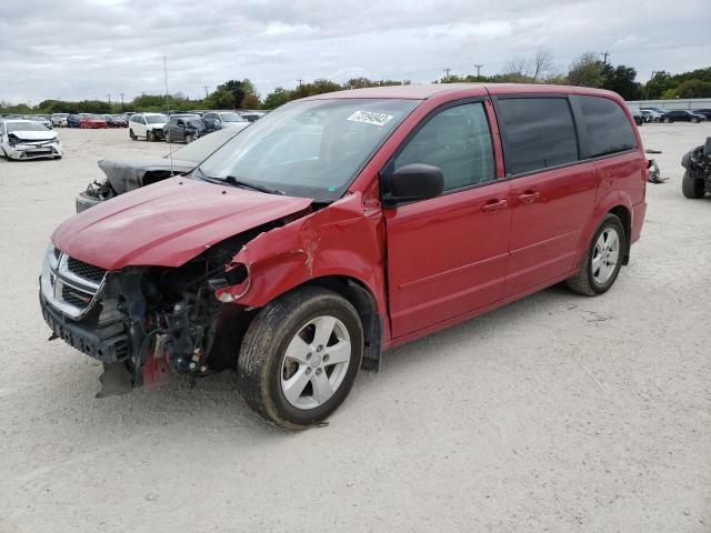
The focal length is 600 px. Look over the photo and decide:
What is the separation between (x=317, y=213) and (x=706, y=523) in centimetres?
224

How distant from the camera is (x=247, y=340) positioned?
118 inches

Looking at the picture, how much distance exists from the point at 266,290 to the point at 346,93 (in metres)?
2.01

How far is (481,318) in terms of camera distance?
4.86 m

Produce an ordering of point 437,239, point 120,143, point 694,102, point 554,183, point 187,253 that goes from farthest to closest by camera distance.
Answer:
point 694,102 > point 120,143 > point 554,183 > point 437,239 > point 187,253

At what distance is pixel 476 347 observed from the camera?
14.1ft

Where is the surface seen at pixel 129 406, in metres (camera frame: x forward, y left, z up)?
(3.54, 1.34, -0.83)

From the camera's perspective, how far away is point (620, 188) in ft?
17.1

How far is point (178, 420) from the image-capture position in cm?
337

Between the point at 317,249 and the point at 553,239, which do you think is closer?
the point at 317,249

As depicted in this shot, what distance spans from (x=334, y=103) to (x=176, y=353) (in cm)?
213

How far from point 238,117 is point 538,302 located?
26913 millimetres

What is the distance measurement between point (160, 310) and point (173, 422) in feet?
2.34

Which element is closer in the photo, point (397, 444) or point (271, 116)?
point (397, 444)

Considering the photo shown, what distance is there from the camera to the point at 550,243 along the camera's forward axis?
4.56 metres

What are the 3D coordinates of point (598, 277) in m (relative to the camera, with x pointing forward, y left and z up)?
(5.34, -2.17, -0.09)

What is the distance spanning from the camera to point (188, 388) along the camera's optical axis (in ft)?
12.2

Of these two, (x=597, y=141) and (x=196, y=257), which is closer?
(x=196, y=257)

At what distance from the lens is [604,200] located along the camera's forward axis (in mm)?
5031

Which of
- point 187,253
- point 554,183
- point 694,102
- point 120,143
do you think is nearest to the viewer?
point 187,253

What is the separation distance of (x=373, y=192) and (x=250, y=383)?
1246mm

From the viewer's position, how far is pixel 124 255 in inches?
112

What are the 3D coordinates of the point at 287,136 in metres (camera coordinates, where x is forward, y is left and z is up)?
(4.14, 0.47, 0.91)
